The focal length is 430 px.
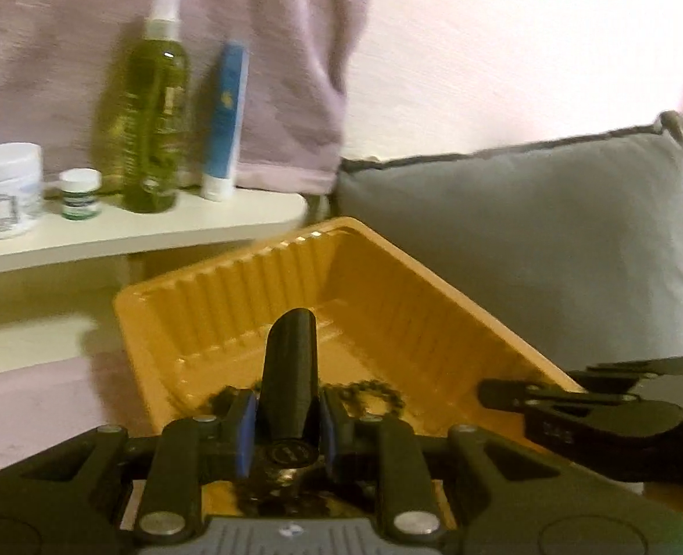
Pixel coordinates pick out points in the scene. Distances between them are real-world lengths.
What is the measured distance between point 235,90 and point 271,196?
0.354 feet

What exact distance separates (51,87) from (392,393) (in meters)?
0.34

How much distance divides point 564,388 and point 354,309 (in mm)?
191

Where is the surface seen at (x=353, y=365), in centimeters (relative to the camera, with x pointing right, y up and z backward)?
(0.9, -6.4, -31.6)

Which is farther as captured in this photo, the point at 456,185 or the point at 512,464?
the point at 456,185

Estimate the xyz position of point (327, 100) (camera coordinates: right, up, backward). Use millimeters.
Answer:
(-10, 171, -396)

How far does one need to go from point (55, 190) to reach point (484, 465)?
34.8cm

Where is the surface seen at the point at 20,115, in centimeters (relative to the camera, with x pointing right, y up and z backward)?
(-23.4, 12.5, -24.1)

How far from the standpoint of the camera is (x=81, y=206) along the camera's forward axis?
27.4 cm

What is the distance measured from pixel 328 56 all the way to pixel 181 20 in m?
0.15

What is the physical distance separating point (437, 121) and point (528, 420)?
47.3cm

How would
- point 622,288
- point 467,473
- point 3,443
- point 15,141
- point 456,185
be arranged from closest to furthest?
point 467,473 → point 3,443 → point 15,141 → point 622,288 → point 456,185

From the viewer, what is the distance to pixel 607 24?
66.9cm

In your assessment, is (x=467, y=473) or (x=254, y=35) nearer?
(x=467, y=473)

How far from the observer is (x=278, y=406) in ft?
0.43

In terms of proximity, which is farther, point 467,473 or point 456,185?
point 456,185

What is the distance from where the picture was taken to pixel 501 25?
1.762 ft

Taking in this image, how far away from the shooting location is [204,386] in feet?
0.97

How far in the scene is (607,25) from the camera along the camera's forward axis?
2.195 ft

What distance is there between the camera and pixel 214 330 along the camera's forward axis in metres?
0.32

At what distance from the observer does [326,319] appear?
35.8 cm

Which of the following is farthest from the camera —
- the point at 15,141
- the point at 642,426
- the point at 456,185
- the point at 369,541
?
the point at 456,185

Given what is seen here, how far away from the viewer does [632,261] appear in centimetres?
29.6
